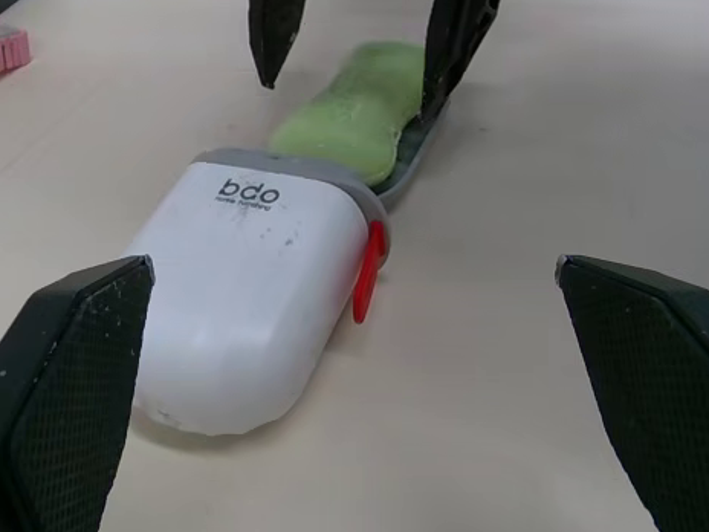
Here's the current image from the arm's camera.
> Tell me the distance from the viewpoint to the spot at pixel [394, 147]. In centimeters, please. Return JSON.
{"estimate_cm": 21.7}
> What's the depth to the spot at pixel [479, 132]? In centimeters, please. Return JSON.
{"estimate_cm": 25.2}
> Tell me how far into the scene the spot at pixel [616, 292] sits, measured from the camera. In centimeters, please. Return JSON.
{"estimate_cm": 8.8}
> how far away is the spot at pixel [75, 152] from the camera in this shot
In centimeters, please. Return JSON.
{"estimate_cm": 27.1}
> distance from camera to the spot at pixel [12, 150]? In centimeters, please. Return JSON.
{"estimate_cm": 28.0}
